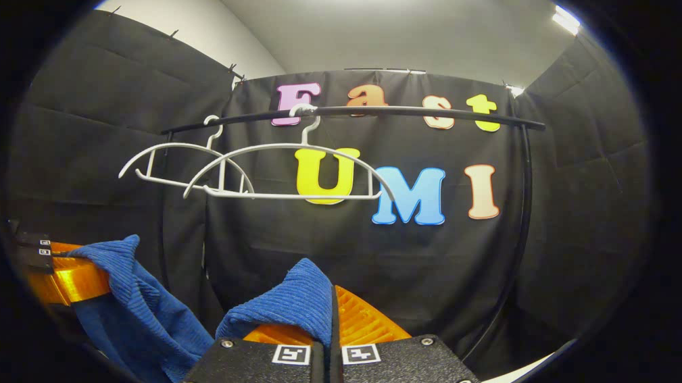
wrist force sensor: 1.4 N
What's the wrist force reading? 1.4 N
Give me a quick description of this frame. Orange-fingered grippers hold a blue cloth in front of a black rack with two white hangers, with colourful letters on a black curtain behind.
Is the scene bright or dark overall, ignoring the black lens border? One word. Bright
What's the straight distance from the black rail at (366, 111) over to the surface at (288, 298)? 32.6cm.
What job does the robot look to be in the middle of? Handling a garment, likely to hang it
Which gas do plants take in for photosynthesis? Carbon dioxide
